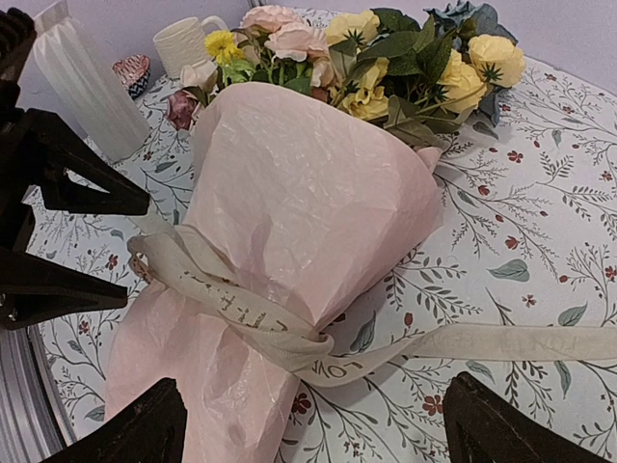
> Determine the vertical component, in the gripper camera image, of the cream printed ribbon's offset from the gripper's pointing line.
Up 0.2 cm
> Advance the TCP 4 cm along its approach direction: would it remain short of the cream printed ribbon? True or false?
True
> Is the tool tip left of the cream printed ribbon? True or false?
False
